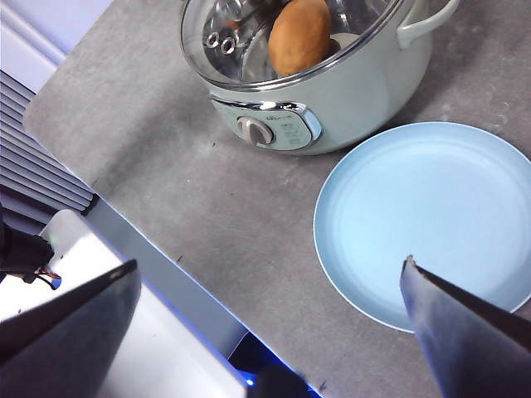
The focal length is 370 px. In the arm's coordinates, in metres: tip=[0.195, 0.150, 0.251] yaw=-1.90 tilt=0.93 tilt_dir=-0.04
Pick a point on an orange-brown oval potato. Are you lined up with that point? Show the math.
Orange-brown oval potato: pixel (299, 36)
Spot straight below the gripper: (366, 352)
Error right in the image ≈ -0.022 m
Error up in the image ≈ 0.290 m
Image right, in the arm's axes = (cos(yaw), sin(yaw)) = (cos(-1.90), sin(-1.90)) = (-0.323, -0.946)
Image up, in the arm's axes = (-sin(yaw), cos(yaw)) = (0.946, -0.323)
Move = error right × image right + error up × image up = -0.022 × (-0.323, -0.946) + 0.290 × (0.946, -0.323) = (0.281, -0.073) m
Goal = tip + move = (0.195, 0.150) + (0.281, -0.073) = (0.476, 0.077) m
Length of the move = √(0.281² + (-0.073)²) = 0.290 m
Lined up (within 0.02 m)? 0.290 ≥ 0.02, so no
